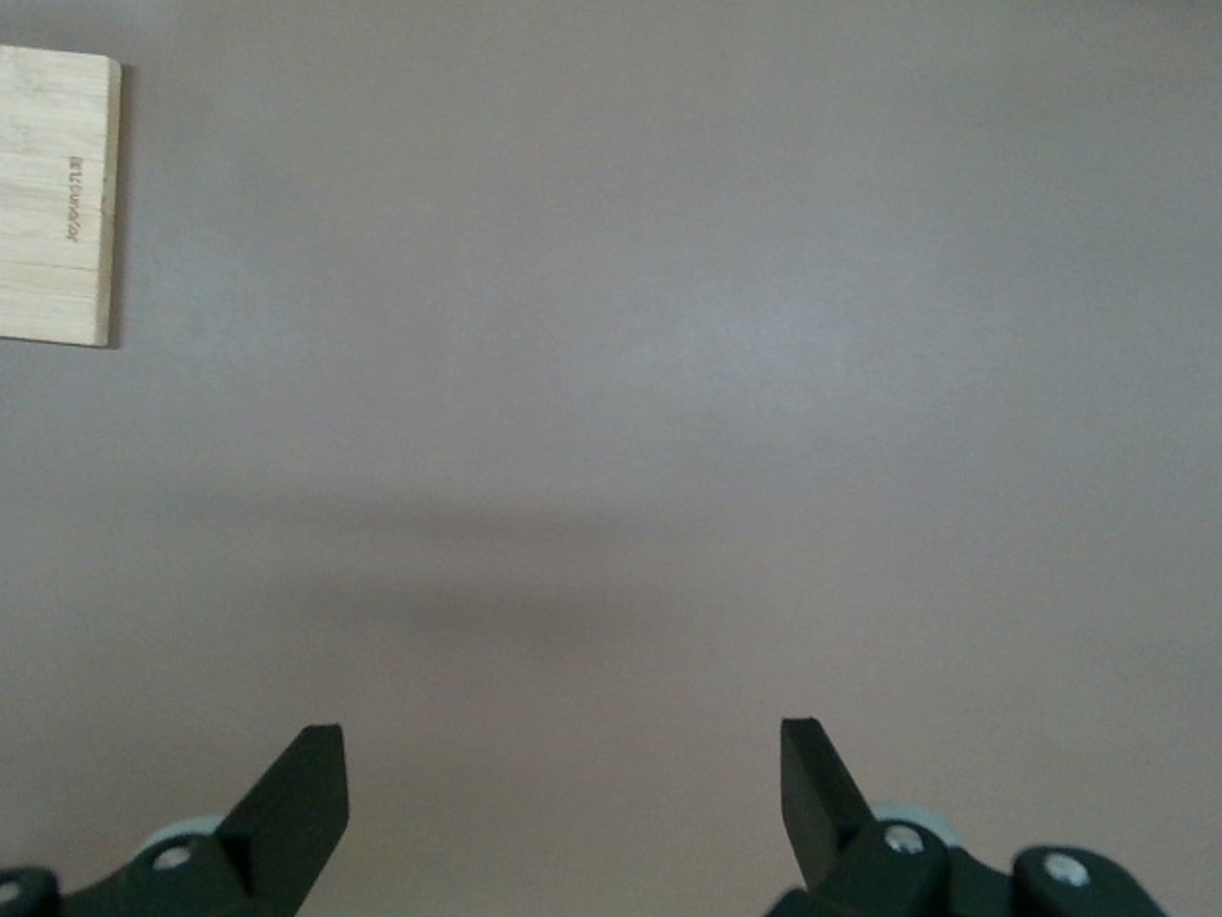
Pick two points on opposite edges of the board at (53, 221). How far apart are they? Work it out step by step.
Real span ≈ 23.9 cm
Edges: (48, 341), (61, 53)
Apparent span = √((61 − 48)² + (341 − 53)²) = 288 px
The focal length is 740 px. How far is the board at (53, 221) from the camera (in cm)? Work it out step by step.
Depth = focal length × real span / apparent span = 740 × 23.9 / 288 = 61.4 cm
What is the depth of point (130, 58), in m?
0.626
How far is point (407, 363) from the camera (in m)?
0.631
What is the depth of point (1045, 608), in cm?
62.0
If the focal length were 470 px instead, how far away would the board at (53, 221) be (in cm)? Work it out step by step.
Depth = focal length × real span / apparent span = 470 × 23.9 / 288 = 39.0 cm
